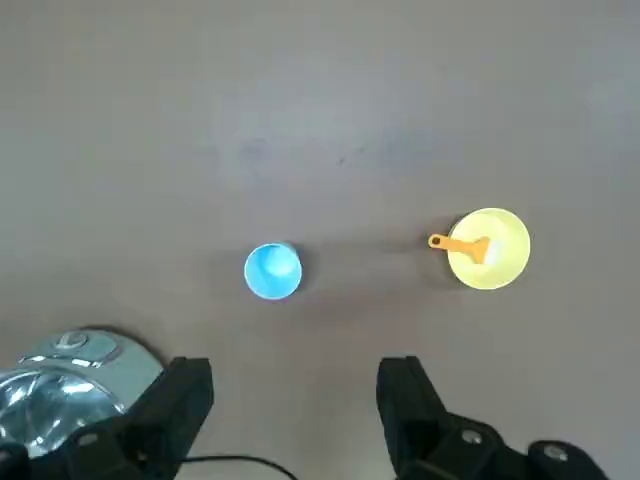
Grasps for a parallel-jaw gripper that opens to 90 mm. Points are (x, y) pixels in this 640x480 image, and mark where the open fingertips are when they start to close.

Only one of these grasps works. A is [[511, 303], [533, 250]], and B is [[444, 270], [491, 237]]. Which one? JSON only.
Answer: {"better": "B", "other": "misses"}

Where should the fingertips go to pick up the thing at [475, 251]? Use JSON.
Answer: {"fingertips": [[459, 284], [485, 231]]}

